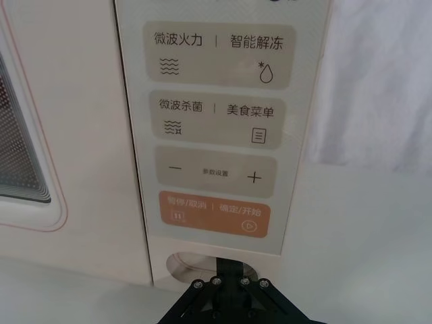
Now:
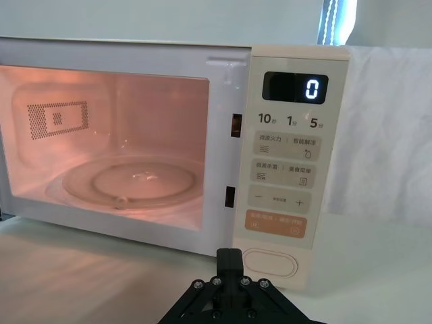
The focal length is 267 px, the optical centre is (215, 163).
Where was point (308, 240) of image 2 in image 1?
[274, 240]
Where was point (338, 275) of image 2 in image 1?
[328, 265]
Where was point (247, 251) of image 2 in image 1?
[172, 257]
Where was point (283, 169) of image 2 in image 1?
[215, 112]
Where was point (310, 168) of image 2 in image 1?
[273, 106]
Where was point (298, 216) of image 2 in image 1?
[253, 202]
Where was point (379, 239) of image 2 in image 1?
[386, 199]
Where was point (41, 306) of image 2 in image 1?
out of view
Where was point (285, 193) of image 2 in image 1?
[226, 160]
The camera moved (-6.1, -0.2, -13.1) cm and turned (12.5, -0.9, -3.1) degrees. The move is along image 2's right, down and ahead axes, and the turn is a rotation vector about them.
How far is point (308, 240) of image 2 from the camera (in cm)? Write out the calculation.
Same point in image 1: (274, 240)
Lens distortion: small
With the camera's turn undone = (274, 240) rotated by (-12.5, 0.9, 3.1) degrees = (278, 313)
Disparity in y = 313 - 240 = 73 px
Pixels from centre = 313 - 163 = 150 px
Depth = (focal length * move down - pixels from centre * move ahead) / disparity = (267 * (-0.2) - 150 * (-13.1)) / 73 = (-53.4 - (-1965)) / 73 = 1911.6 / 73 = 26.2 cm
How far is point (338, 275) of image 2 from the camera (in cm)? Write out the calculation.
Same point in image 1: (328, 265)
Lens distortion: small
With the camera's turn undone = (328, 265) rotated by (-12.5, 0.9, 3.1) degrees = (339, 347)
Disparity in y = 347 - 275 = 72 px
Pixels from centre = 347 - 163 = 184 px
Depth = (focal length * move down - pixels from centre * move ahead) / disparity = (267 * (-0.2) - 184 * (-13.1)) / 72 = (-53.4 - (-2410.4)) / 72 = 2357 / 72 = 32.7 cm
